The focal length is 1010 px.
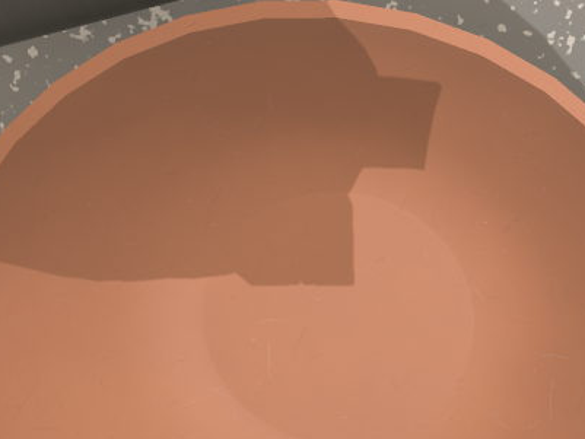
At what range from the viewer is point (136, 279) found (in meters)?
0.239

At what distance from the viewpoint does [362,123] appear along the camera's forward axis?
0.721 feet

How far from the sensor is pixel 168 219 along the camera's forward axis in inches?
9.26

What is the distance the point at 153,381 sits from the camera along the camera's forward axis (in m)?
0.247

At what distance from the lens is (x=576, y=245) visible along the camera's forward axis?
0.696 feet

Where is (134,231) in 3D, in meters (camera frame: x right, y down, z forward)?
(-0.035, 0.003, 0.233)

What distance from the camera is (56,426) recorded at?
9.19 inches

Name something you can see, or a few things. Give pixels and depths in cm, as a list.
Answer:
- bowl (317,320): 24.2 cm

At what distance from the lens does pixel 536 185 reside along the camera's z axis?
21.0cm

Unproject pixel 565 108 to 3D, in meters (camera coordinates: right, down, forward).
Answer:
(0.049, -0.020, 0.177)

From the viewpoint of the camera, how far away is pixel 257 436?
25.2cm
